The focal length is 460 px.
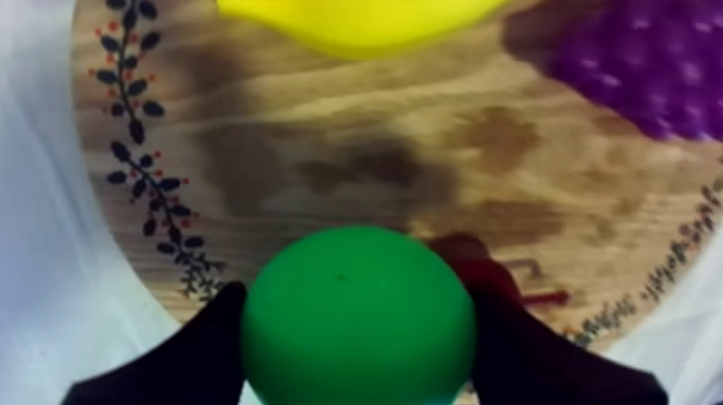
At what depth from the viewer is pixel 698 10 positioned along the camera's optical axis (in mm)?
120

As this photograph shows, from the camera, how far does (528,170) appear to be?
0.190 meters

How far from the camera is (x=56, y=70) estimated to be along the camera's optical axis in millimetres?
143

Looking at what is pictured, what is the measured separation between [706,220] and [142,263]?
292 millimetres

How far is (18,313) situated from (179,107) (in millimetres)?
151

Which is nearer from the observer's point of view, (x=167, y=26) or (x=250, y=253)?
(x=167, y=26)

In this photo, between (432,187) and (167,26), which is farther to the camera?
(432,187)

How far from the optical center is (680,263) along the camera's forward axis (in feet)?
0.722

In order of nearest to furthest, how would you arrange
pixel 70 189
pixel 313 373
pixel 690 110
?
pixel 313 373 → pixel 690 110 → pixel 70 189

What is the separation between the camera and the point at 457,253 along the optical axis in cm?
19.7

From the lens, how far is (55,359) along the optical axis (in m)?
0.202

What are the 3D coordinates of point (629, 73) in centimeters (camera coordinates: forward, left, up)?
(13.2, -9.1, 4.4)

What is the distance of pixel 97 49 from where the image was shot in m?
0.134

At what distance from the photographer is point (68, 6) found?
0.133m

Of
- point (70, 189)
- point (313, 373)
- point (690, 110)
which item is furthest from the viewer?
point (70, 189)

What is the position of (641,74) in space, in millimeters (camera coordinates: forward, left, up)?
(131, -95, 44)

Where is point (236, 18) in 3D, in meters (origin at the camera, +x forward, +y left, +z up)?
(0.144, 0.042, 0.063)

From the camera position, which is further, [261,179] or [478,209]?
[478,209]

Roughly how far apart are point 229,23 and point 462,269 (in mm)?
129

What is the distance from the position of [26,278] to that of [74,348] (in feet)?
0.154

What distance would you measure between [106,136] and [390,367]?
127 millimetres

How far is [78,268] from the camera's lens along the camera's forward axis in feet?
0.597

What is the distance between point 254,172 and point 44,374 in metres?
0.183
